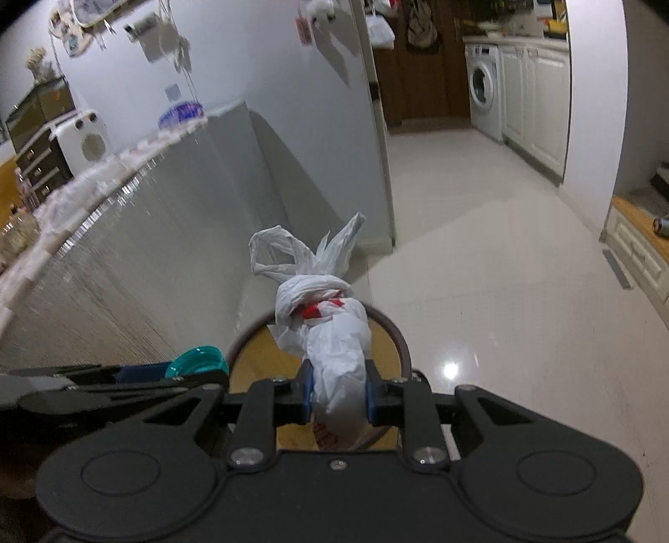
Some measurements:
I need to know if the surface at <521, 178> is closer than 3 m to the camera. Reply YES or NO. YES.
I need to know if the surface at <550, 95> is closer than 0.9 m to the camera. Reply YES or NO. NO.
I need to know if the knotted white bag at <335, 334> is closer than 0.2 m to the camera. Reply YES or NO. YES.
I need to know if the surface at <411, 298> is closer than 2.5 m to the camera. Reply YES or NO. YES.
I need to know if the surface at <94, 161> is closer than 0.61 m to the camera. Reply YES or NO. NO.
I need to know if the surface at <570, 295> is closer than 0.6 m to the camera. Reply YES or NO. NO.
